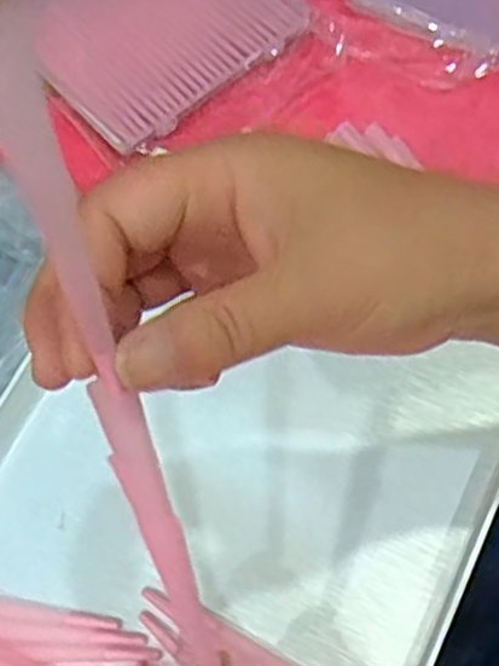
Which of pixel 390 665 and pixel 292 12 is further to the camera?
pixel 292 12

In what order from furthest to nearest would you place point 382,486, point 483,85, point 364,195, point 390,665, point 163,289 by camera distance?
1. point 483,85
2. point 382,486
3. point 390,665
4. point 163,289
5. point 364,195

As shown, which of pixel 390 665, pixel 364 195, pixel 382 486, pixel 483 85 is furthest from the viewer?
pixel 483 85

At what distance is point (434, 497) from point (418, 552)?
0.029 m

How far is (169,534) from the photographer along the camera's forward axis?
0.251m

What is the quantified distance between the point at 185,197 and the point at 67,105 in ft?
1.575

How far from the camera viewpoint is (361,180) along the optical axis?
0.233 m

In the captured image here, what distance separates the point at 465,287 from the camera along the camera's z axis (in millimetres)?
235

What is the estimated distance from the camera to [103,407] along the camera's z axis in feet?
0.759

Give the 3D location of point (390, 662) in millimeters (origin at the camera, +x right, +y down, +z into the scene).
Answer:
(65, 153, 375)

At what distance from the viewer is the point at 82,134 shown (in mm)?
667

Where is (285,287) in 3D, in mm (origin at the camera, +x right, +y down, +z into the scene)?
(10, -12, 222)

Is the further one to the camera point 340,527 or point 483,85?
point 483,85

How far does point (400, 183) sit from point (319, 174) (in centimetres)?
2.4

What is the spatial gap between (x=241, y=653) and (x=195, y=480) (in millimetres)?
91

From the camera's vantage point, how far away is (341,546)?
0.403 meters

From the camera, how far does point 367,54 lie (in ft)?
2.357

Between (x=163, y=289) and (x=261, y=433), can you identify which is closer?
(x=163, y=289)

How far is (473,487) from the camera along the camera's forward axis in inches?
15.98

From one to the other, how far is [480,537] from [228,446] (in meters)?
0.134

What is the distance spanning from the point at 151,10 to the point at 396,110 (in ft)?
0.730

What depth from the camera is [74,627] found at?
0.402 metres

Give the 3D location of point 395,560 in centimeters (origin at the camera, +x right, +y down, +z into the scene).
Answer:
(7.1, 11.0, 39.5)
